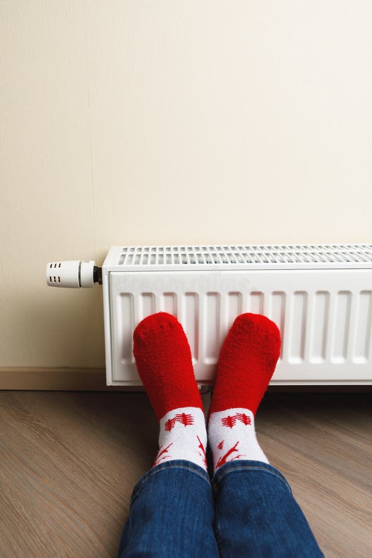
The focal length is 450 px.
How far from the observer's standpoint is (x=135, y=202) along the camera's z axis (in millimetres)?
798

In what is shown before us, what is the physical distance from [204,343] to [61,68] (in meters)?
0.51

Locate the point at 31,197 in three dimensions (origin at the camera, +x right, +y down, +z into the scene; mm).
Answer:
(-275, -146, 802)

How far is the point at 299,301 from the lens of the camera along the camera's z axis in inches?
27.2

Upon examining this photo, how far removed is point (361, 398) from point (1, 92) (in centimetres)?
86

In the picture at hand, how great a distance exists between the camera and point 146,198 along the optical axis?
0.80 metres

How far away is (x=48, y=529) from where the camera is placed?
0.56 m

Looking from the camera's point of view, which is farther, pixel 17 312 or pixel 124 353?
pixel 17 312

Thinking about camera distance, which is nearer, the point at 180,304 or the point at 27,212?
the point at 180,304

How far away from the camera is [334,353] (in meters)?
0.71

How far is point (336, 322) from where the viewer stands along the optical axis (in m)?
0.70

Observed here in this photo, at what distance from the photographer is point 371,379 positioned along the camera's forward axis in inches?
28.4

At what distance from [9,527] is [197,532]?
0.87 feet

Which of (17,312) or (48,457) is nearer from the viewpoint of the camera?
(48,457)

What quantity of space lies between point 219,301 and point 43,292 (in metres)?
0.36

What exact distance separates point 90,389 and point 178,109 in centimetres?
55

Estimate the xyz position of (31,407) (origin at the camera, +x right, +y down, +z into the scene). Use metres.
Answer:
(-0.29, 0.24, 0.84)

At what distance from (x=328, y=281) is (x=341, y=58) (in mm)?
375

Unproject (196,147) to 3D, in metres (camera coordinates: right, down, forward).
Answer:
(0.02, -0.23, 0.77)

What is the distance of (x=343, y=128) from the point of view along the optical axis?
0.77 m

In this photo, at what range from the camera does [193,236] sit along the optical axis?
32.1 inches
